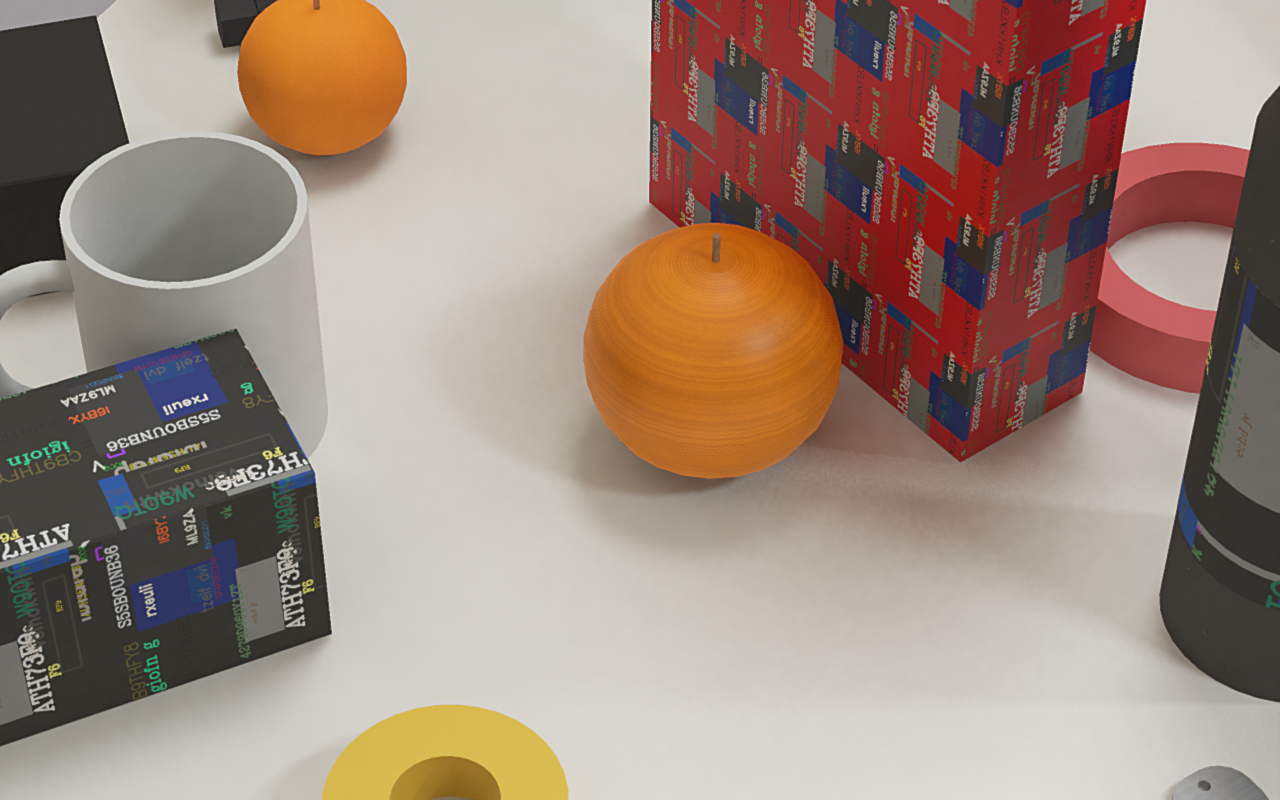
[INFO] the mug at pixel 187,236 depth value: 91.8 centimeters.
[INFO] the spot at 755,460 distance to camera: 87.9 centimeters.
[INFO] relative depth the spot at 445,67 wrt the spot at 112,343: 20.9 centimeters.
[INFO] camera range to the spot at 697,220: 98.8 centimeters.
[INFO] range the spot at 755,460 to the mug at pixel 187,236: 20.5 centimeters.
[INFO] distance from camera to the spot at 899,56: 84.5 centimeters.
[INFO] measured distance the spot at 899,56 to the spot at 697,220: 16.1 centimeters.
